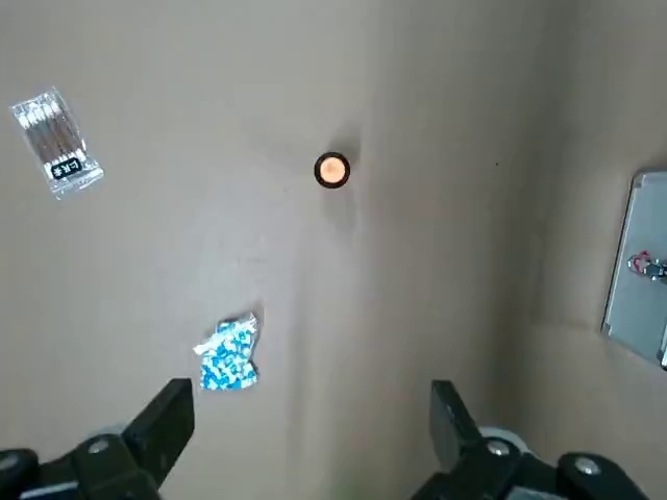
<question>I'd like the distance from the camera to the blue-and-white packet near (227, 355). Answer in cm.</question>
<answer>Its depth is about 60 cm.</answer>
<question>Check which of the orange-capped bottle near (331, 170) and the spot at (428, 282) is farther from the camera.</question>
<answer>The spot at (428, 282) is the farther one.</answer>
<question>What distance is the spot at (219, 317) from the camera at (cm)?</question>
<answer>Looks like 60 cm.</answer>
<question>what depth is the spot at (42, 286) at
Answer in cm.</question>
<answer>Roughly 58 cm from the viewpoint.</answer>
<question>Range to the spot at (489, 250) (cm)?</question>
<answer>Depth: 59 cm.</answer>
<question>Report the point-to-point distance between the orange-capped bottle near (331, 170) and the spot at (42, 286). Answer in cm.</question>
<answer>roughly 46 cm</answer>
